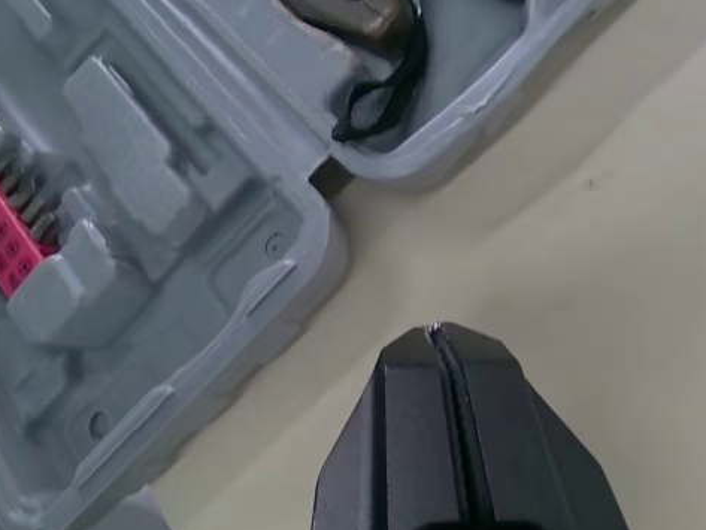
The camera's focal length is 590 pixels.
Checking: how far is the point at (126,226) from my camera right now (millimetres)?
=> 165
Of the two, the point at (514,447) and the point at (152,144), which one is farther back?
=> point at (152,144)
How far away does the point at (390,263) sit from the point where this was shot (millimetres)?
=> 145
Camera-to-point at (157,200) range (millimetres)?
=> 157
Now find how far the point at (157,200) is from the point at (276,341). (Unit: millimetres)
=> 51
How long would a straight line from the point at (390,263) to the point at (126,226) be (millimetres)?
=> 75
